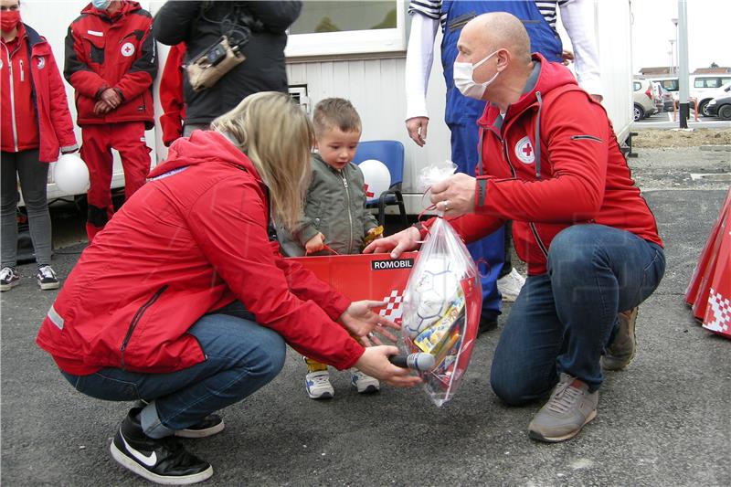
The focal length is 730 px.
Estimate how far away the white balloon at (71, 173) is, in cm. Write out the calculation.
Opposite edges: (71, 153), (71, 195)
Real size ≈ 30.9 cm
Size in pixels = 195 − 153 = 42 px
Depth = focal length × real size ÷ size in pixels = 730 × 30.9 ÷ 42 = 537.1 cm
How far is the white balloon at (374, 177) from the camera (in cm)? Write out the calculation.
Opposite edges: (367, 159), (378, 197)
Real size ≈ 25.9 cm
Size in pixels = √((378 − 367)² + (197 − 159)²) = 40 px
Depth = focal length × real size ÷ size in pixels = 730 × 25.9 ÷ 40 = 472.7 cm
